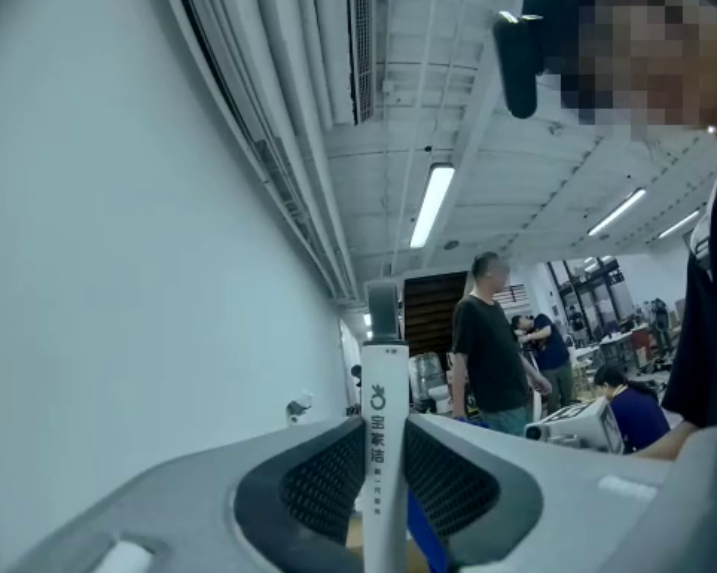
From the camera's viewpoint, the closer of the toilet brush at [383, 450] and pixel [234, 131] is the toilet brush at [383, 450].
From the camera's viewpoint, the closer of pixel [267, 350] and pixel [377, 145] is pixel [267, 350].
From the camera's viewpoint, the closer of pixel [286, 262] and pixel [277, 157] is pixel [277, 157].
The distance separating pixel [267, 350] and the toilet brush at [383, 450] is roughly 4.8 feet.
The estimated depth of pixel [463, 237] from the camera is 10.4 feet.
